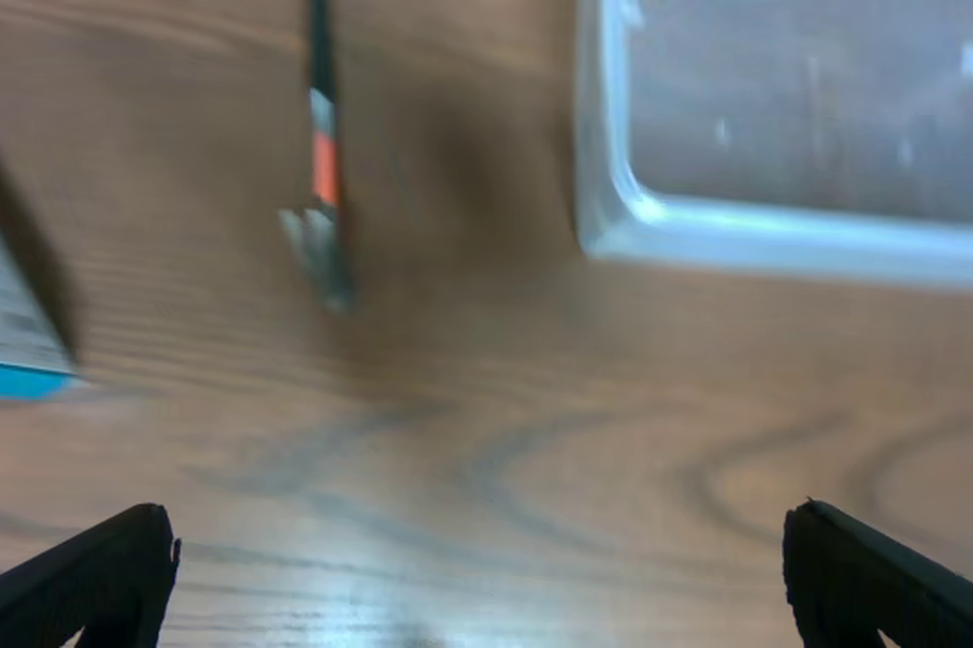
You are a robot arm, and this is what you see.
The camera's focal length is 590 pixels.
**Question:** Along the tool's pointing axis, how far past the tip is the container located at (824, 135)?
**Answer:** 11 inches

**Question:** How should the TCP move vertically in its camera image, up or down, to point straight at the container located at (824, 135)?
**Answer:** up

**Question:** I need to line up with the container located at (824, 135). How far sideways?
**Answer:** 8 inches right

